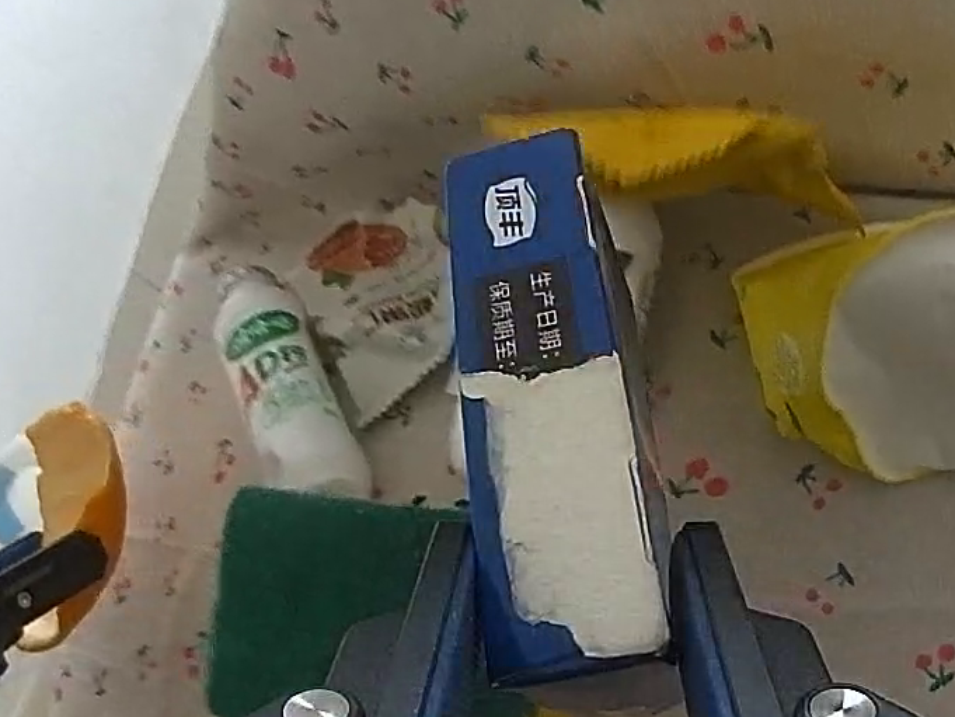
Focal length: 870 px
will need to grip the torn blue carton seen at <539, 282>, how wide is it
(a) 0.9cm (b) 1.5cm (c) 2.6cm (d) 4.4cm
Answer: (c)
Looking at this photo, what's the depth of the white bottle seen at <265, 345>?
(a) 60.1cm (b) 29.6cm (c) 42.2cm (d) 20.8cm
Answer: (b)
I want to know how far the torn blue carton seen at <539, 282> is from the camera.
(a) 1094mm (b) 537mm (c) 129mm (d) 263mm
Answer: (c)
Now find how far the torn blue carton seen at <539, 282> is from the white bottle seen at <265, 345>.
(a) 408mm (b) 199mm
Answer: (b)
